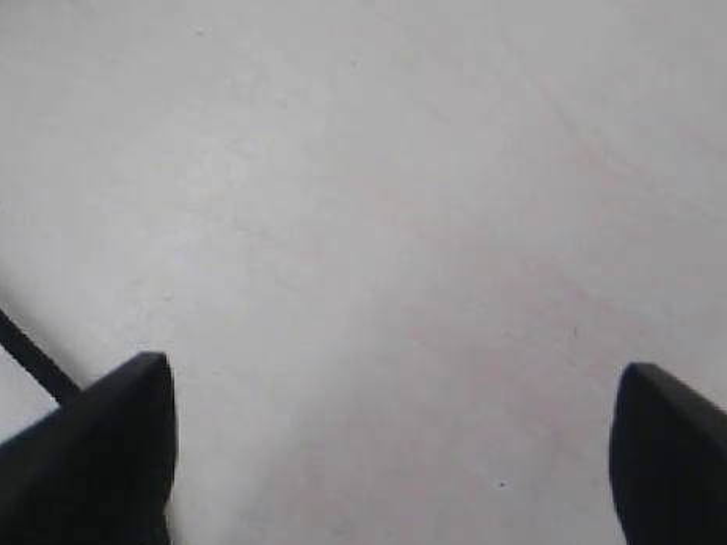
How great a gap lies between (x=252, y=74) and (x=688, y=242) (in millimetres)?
151

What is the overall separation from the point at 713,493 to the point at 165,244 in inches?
7.12

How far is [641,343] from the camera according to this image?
248 mm

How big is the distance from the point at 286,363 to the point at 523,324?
7.5 centimetres

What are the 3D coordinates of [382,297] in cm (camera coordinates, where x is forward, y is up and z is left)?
(24.1, -0.8, -0.6)

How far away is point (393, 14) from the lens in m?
0.250

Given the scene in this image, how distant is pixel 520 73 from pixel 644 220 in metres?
0.063

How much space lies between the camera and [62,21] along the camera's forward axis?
0.240m

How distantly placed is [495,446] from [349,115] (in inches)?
4.44

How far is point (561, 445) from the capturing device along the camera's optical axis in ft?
0.796

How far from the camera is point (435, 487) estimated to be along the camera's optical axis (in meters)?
0.238

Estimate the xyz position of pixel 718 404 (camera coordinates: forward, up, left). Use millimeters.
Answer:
(248, -41, -112)

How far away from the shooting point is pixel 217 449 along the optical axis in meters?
0.233

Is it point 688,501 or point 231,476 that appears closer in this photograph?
point 688,501

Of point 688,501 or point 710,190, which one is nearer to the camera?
point 688,501

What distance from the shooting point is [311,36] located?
9.71 inches

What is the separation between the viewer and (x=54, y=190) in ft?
0.772

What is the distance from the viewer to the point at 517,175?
9.80 inches

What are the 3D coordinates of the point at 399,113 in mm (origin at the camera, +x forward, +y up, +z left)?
(247, 51, -12)

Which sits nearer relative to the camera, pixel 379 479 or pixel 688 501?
pixel 688 501

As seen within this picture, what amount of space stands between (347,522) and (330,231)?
3.40 inches
